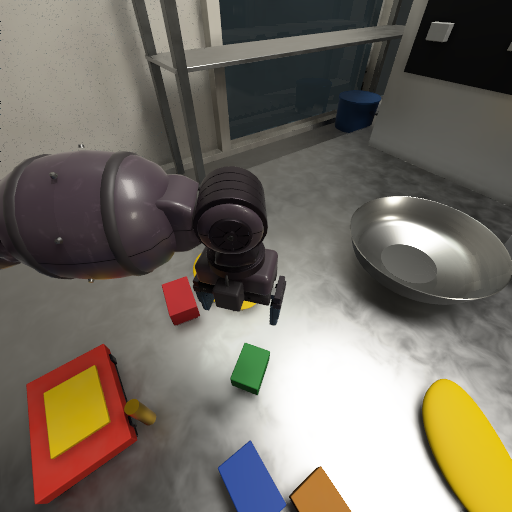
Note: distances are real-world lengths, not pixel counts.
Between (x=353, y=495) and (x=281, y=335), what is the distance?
10.84 inches

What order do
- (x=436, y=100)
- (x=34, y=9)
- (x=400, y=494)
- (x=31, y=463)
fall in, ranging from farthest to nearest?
(x=436, y=100)
(x=34, y=9)
(x=31, y=463)
(x=400, y=494)

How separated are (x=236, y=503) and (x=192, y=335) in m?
0.295

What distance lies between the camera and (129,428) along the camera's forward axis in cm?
41.4

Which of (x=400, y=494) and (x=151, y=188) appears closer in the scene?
(x=151, y=188)

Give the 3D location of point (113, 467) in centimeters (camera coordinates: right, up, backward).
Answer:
(-23.3, -34.5, -41.3)

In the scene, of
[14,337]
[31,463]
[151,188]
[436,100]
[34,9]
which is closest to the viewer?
[151,188]

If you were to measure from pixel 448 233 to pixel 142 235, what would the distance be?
2.698ft

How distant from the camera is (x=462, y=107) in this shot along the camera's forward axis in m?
0.863

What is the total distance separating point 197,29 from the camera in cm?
94.4

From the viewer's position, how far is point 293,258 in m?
0.720

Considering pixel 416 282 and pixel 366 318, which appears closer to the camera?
pixel 366 318

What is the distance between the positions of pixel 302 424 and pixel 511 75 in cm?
108.8

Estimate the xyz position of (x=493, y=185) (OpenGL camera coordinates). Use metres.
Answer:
(0.829, 0.246, -0.884)

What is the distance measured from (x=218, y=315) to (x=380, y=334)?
369 mm

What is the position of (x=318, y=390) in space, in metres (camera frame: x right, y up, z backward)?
(0.121, -0.259, -0.488)

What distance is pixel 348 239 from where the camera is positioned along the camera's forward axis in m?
0.771

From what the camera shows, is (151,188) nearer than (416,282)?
Yes

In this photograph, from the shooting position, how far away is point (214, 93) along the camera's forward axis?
108.5cm

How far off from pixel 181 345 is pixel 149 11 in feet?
3.493

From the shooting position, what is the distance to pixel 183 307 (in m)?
0.564

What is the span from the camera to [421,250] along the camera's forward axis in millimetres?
727

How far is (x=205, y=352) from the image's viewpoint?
54.0 centimetres
